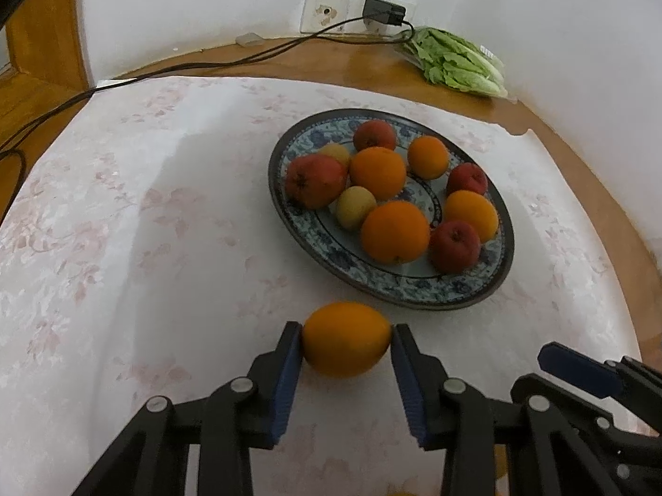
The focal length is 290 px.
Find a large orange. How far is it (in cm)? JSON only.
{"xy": [394, 231], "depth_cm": 13.9}
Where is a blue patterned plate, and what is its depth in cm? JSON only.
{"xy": [415, 286], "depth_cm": 15.4}
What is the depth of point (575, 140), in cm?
44.0
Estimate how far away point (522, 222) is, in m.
0.226
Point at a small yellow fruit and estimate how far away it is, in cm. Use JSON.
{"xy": [357, 201], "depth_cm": 15.3}
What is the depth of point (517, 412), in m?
0.066
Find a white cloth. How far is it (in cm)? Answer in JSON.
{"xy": [145, 267], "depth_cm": 12.8}
